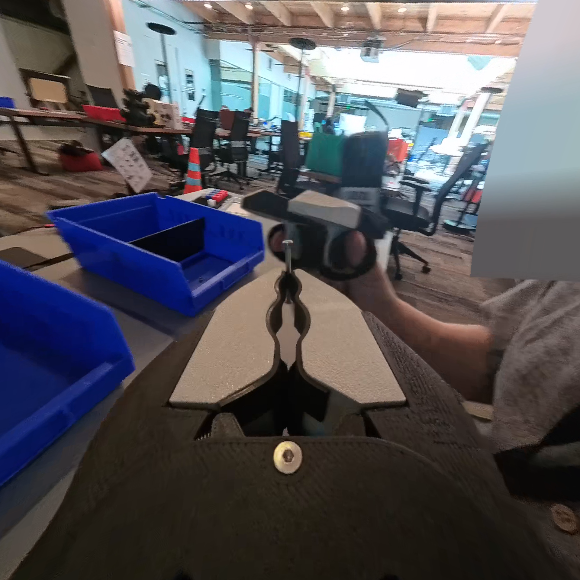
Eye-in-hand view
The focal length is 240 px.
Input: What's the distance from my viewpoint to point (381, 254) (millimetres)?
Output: roughly 674 mm
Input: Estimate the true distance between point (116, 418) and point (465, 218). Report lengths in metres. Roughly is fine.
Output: roughly 4.98 m
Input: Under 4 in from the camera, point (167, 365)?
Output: yes
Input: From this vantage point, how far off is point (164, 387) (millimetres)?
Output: roughly 67 mm
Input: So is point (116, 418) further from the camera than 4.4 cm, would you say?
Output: yes
